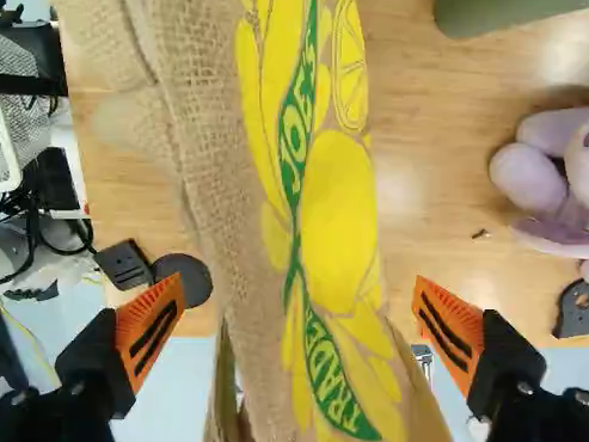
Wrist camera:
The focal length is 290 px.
distant one of the spot at (501, 164), the spot at (80, 430): The spot at (501, 164).
Euclidean distance the spot at (543, 177) to the spot at (486, 277): 6.8 inches.
camera-nearest of the spot at (366, 123) and the spot at (77, 214): The spot at (366, 123).
3D dist the spot at (80, 430) to the spot at (312, 4): 8.8 inches.
depth at the spot at (312, 4): 6.6 inches.
greater camera distance (the spot at (543, 177), the spot at (486, 277)): The spot at (486, 277).
Euclidean distance the spot at (77, 214) to the spot at (366, 123): 22.7 inches.
